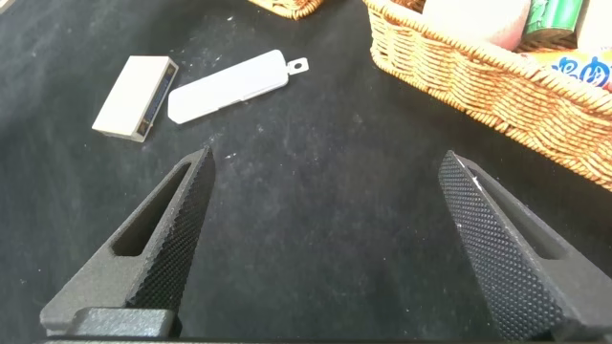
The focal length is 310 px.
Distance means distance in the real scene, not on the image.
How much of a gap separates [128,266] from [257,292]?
16.4 centimetres

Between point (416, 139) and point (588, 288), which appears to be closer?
point (588, 288)

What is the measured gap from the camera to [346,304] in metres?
0.204

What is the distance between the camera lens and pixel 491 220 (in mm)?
91

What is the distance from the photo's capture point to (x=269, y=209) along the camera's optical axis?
248 millimetres

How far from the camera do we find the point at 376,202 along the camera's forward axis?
22.3 cm

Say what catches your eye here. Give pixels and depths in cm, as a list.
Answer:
- card box (134, 97): 32.9 cm
- case (229, 86): 30.1 cm

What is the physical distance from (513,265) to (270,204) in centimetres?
18.8

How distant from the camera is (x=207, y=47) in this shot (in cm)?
34.8

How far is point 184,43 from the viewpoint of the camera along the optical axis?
1.197ft

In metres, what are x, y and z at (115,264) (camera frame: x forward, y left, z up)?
(0.075, 0.046, -0.022)

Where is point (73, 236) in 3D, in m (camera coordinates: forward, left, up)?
(0.304, 0.228, -0.061)

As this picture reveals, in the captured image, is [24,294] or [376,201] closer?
[376,201]

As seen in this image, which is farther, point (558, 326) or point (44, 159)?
point (44, 159)

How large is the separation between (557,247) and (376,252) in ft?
0.446

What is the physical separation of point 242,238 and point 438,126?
0.566 ft

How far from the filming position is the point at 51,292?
11.23 inches

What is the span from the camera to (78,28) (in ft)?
1.504
